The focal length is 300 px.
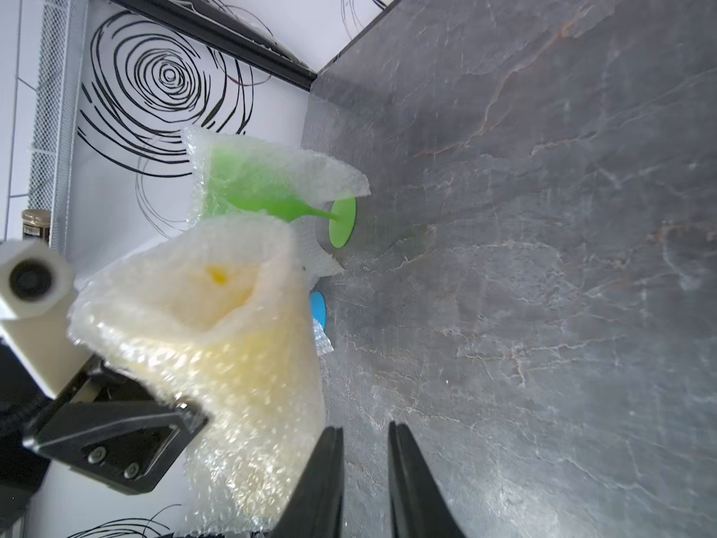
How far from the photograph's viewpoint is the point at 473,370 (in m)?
0.204

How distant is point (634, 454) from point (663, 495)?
14 mm

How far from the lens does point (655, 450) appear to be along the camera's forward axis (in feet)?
0.405

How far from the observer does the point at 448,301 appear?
23.0cm

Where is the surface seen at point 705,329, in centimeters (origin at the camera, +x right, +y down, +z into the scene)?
(13.7, 2.2, 11.6)

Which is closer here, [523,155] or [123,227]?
[523,155]

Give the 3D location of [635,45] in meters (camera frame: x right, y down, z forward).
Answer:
(0.139, -0.104, 0.147)

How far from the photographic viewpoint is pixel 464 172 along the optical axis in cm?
23.2

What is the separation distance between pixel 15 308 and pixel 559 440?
0.276 m

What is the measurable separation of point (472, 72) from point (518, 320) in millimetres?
186

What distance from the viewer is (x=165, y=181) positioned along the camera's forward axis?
587 millimetres

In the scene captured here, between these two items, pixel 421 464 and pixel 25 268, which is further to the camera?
pixel 25 268

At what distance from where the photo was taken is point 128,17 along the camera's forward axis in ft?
1.696

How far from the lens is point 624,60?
0.492 ft

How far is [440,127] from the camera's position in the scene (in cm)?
26.2

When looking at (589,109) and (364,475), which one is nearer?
(589,109)

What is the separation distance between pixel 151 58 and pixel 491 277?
0.672 metres

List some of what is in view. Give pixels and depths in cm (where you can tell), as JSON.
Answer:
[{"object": "blue goblet", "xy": [317, 310]}, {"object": "lime green goblet", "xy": [269, 187], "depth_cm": 31.9}]
